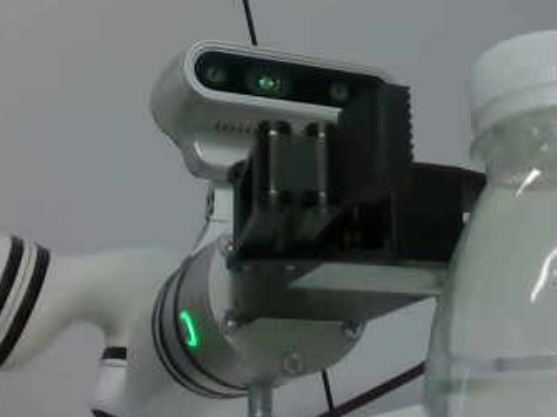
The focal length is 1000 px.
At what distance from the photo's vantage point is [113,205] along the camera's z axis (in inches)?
29.98

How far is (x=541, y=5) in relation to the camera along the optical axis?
2.492 feet

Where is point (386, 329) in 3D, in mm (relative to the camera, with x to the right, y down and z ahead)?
(88, 99, 822)

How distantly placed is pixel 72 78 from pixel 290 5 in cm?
16.7

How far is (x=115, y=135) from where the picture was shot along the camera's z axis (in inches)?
29.55

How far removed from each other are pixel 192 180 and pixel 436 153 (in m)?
0.191

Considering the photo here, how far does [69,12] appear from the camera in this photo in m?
0.727

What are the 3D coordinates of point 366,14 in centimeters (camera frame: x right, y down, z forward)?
(6.6, -14.7, 75.0)

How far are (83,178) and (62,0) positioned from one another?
13.0cm

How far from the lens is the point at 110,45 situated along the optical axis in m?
0.735

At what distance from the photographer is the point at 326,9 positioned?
29.41 inches

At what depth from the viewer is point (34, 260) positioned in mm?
460

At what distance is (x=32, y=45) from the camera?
2.396ft

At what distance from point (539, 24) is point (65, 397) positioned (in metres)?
0.460

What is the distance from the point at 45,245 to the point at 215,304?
0.443m

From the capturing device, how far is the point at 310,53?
2.477ft

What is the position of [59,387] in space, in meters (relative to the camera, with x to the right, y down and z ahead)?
(-0.163, 0.134, 0.780)
